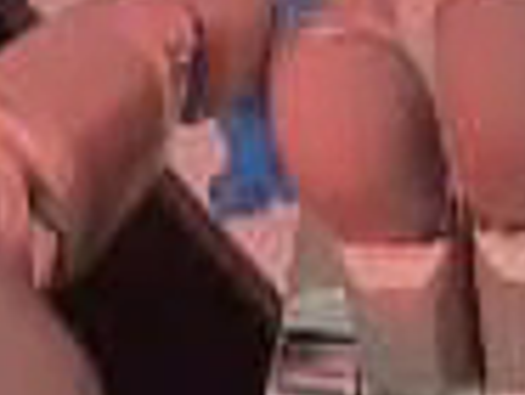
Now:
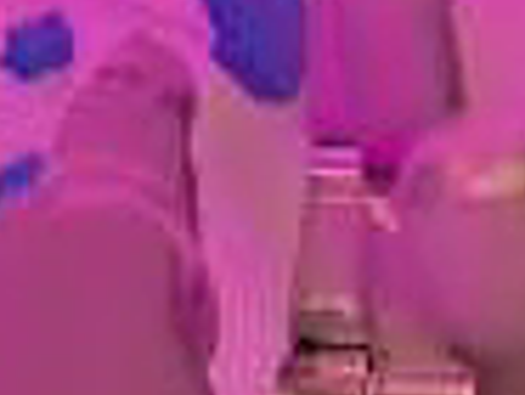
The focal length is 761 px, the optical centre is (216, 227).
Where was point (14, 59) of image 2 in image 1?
out of view
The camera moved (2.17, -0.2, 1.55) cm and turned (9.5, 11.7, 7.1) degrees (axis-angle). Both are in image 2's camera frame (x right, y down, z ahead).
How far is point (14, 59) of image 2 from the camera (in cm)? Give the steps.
Match in image 1: out of view, so can't triangulate
Estimated depth ≈ 20.3 cm
